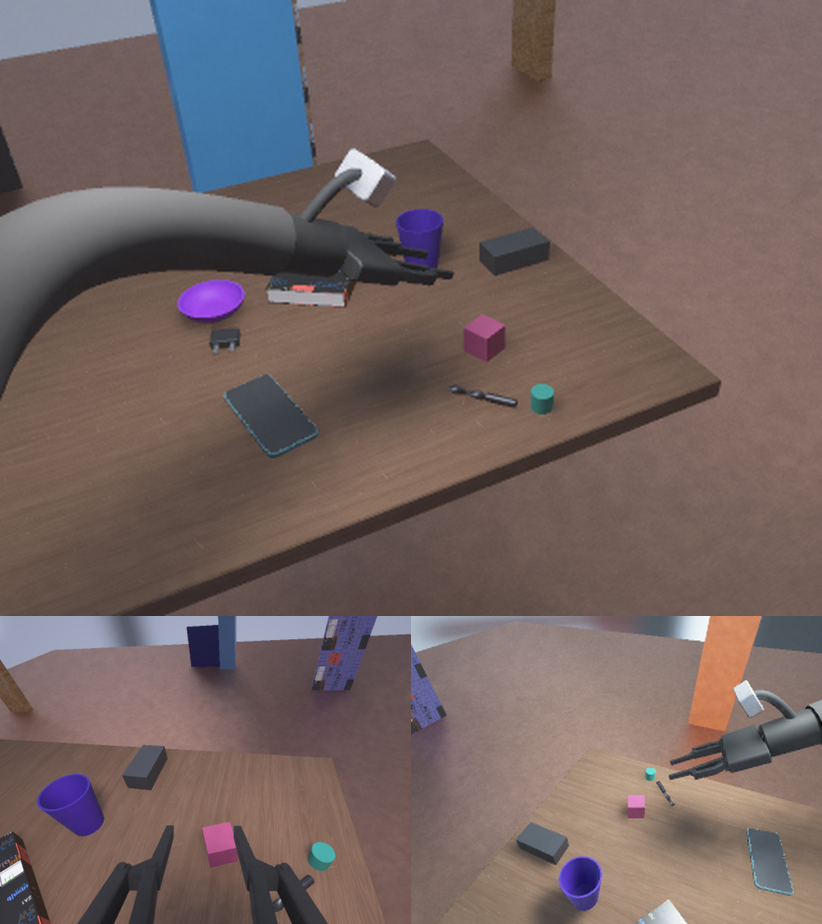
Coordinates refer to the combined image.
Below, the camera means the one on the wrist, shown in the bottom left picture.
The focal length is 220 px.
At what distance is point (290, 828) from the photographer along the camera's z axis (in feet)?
1.112

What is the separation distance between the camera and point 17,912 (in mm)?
260

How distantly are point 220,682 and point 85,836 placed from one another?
2662 millimetres

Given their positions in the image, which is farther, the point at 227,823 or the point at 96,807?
the point at 96,807

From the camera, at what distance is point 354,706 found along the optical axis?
2034 mm

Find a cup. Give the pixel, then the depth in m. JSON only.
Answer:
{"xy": [77, 812], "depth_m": 0.316}

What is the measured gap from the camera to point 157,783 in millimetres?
437

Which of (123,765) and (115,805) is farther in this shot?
(123,765)

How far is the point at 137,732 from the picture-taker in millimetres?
2014

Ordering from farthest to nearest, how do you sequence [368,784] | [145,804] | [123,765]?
[368,784] > [123,765] > [145,804]

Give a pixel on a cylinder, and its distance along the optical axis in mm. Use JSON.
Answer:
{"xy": [321, 856], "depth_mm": 278}

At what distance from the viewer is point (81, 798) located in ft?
1.018

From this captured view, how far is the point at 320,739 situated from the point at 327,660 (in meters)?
0.968

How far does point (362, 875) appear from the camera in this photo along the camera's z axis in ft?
0.922

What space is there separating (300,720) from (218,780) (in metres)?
1.778

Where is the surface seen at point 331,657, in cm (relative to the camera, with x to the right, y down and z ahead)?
(121.3, -108.2, 210.9)

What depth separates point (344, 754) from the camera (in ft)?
5.116

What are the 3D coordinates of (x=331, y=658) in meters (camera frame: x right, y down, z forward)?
(1.211, -1.072, 2.119)

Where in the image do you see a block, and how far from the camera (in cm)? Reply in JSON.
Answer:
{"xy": [220, 844], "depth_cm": 28.6}

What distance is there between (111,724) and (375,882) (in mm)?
2255
